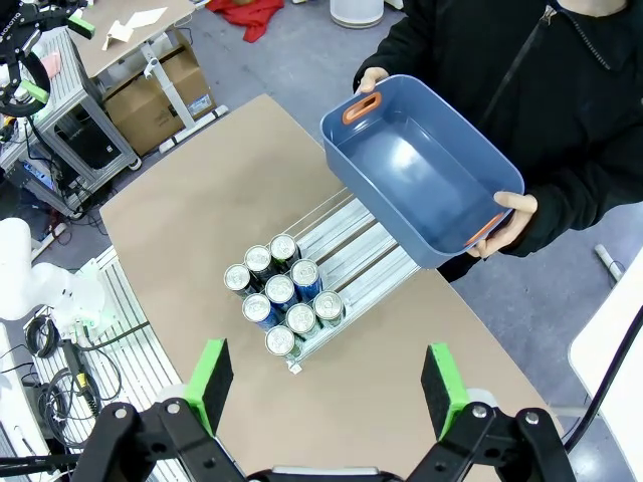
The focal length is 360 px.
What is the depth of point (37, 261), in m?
1.868
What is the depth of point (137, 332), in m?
0.911
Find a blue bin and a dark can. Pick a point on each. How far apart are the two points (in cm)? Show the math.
Blue bin: pixel (427, 175), depth ≈ 58.8 cm
Dark can: pixel (284, 250), depth ≈ 68.3 cm
Difference across the image ≈ 28.0 cm
Depth difference = 68.3 - 58.8 = 9.5 cm
Total distance = √(difference across the image² + depth difference²) = √(28.0² + 9.5²) = 29.6 cm
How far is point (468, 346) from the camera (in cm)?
70.6
